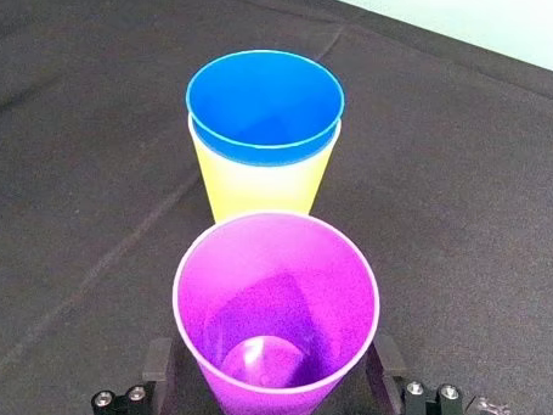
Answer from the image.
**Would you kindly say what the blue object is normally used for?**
Holding drinks

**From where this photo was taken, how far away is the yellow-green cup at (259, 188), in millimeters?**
194mm

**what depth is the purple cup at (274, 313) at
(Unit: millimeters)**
205mm

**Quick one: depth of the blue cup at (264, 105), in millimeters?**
226mm

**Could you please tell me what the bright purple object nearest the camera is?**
It is a purple cup.

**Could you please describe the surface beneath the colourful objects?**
A dark, fabric-like surface

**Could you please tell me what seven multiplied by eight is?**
Seven multiplied by eight is fifty-six.

